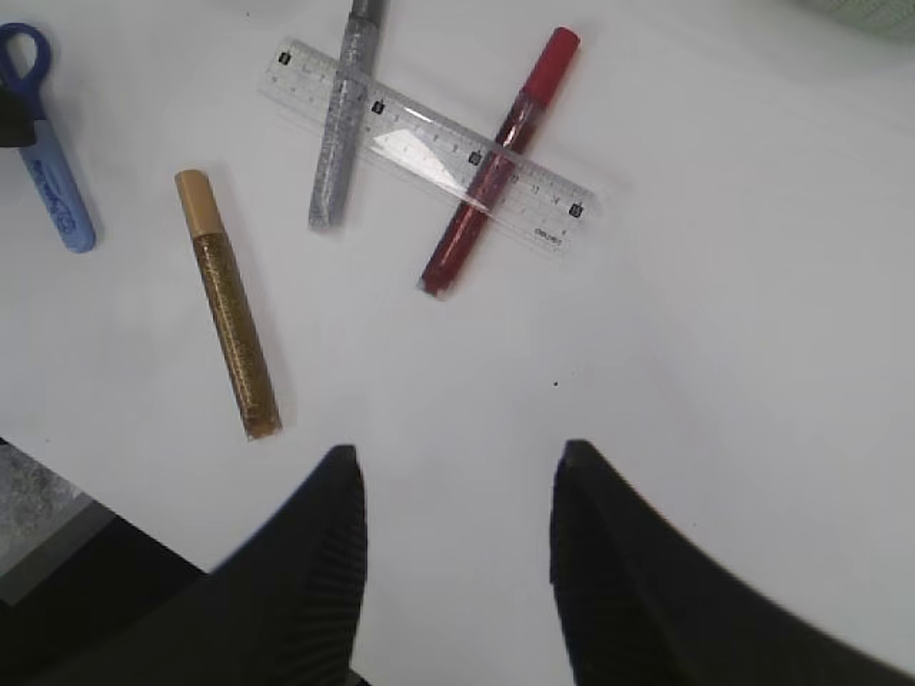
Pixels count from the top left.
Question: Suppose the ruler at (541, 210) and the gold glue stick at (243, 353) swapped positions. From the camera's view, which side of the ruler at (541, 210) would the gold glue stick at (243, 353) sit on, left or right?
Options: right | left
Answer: right

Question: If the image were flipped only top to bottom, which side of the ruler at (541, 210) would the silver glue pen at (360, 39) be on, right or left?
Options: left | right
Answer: left

